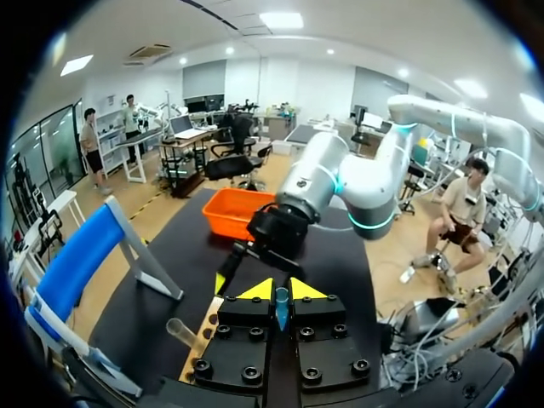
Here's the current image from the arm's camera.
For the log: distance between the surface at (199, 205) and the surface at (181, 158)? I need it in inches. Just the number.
83.6
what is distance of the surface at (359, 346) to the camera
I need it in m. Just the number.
0.267
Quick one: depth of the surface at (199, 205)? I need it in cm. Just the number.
68.0
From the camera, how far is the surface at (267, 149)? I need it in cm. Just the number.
206.9
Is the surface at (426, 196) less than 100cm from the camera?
No
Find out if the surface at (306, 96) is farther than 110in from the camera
Yes
